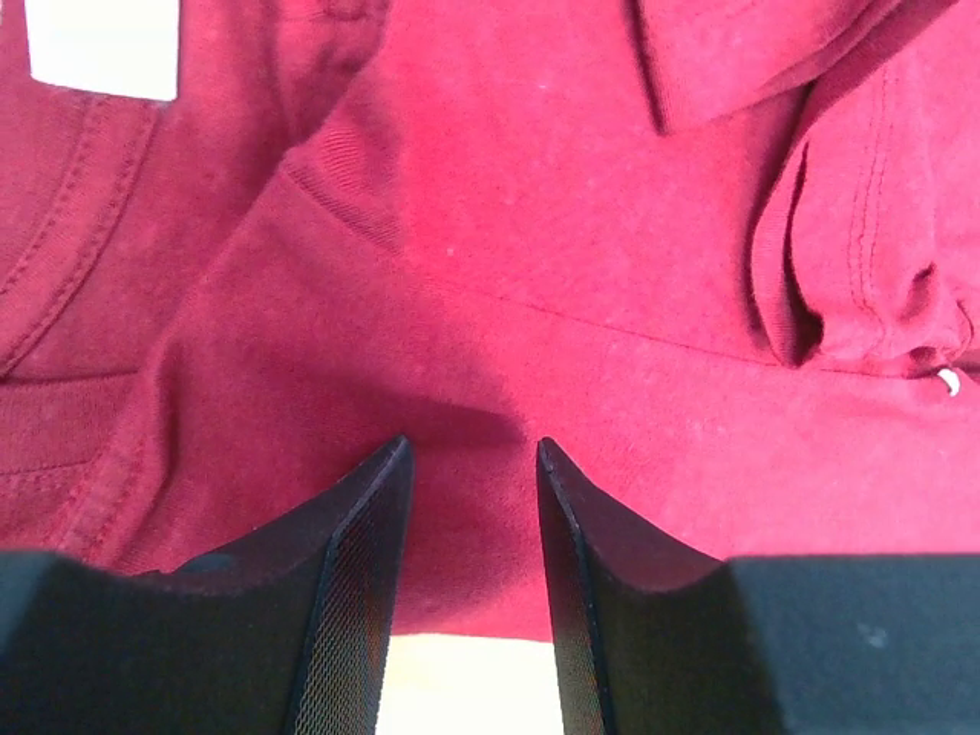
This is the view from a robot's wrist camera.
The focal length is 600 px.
In the camera view, is neither 'the gripper is right of the small white sewn-in label located at [111, 46]' nor 'the small white sewn-in label located at [111, 46] is left of the gripper' false?
yes
Sweeping sideways from the photo's centre, which direction gets you to the edge without ever passing the red cloth located at [682, 253], left or right?
left
Would you be wrong to say the red cloth located at [682, 253] is in neither the centre nor the right of the picture?
yes
